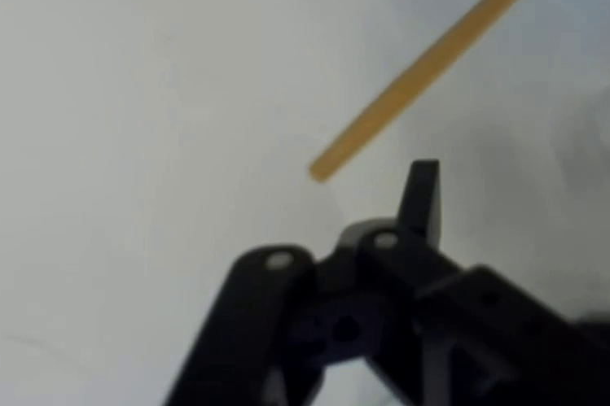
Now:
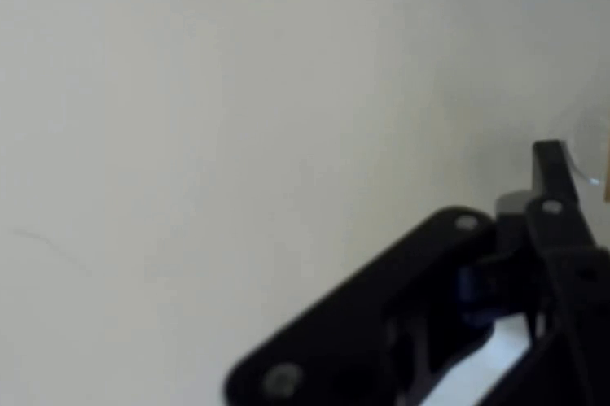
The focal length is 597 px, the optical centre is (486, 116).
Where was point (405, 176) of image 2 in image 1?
hidden
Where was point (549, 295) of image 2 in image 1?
on the gripper
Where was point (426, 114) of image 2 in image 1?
hidden
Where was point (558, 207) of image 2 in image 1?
on the gripper
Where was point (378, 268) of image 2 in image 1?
on the gripper
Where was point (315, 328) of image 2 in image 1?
on the gripper
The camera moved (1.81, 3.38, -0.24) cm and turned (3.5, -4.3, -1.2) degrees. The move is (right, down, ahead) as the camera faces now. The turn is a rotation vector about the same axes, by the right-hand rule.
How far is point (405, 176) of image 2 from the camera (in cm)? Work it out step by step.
Match in image 1: hidden, so can't triangulate
Estimated depth ~ 20.7 cm
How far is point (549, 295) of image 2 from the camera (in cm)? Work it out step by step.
Match in image 1: it moves with the camera, so can't triangulate
Estimated depth ~ 9.6 cm
